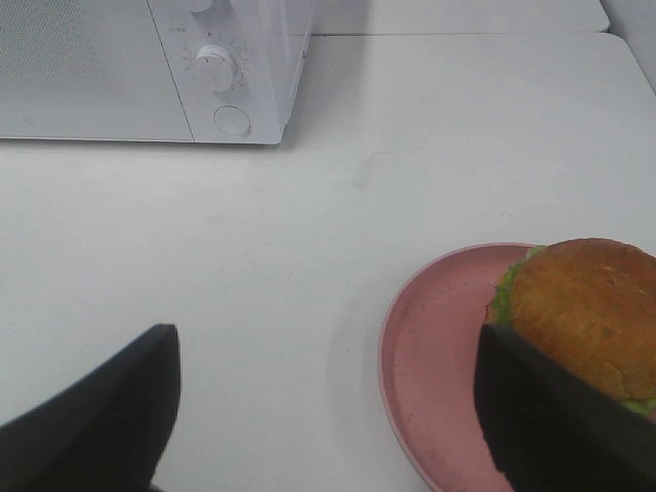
How far away from the viewer does the surface at (590, 359) sit, in cm? No need to be exact. Answer in a sentence.
=> The depth at the surface at (590, 359) is 28cm.
The surface at (260, 329) and the burger at (583, 308): distance, in cm? No need to be exact. Answer in a sentence.
=> The distance separating the surface at (260, 329) and the burger at (583, 308) is roughly 22cm.
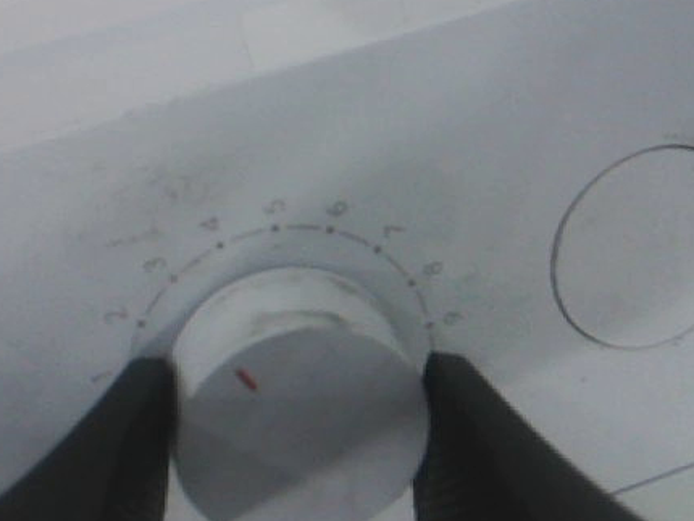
How far away from the viewer does the microwave timer knob at (288, 449) sit, in cm? No need to be exact. Answer in a sentence.
=> The depth at the microwave timer knob at (288, 449) is 11cm.
The microwave timer knob at (288, 449) and the surface at (267, 260): distance, in cm? No need to be exact. Answer in a sentence.
=> The distance separating the microwave timer knob at (288, 449) and the surface at (267, 260) is roughly 3cm.
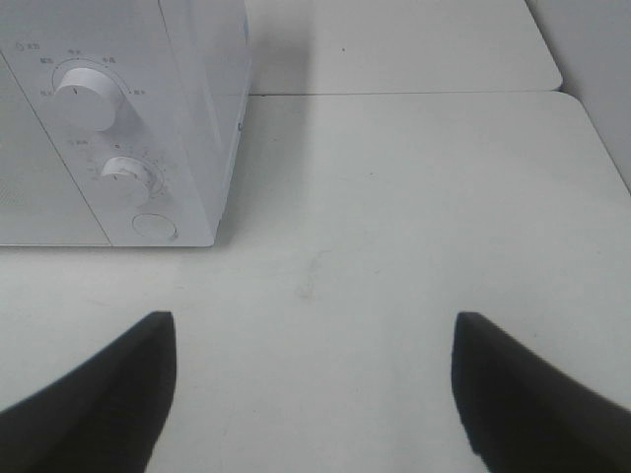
How far away from the viewer does the dials at (84, 94) sit, in cm? No need to be exact. Answer in a sentence.
=> The depth at the dials at (84, 94) is 30cm.
The surface at (155, 102) and the dials at (84, 94): distance, in cm? No need to be exact. Answer in a sentence.
=> The distance separating the surface at (155, 102) and the dials at (84, 94) is roughly 4cm.
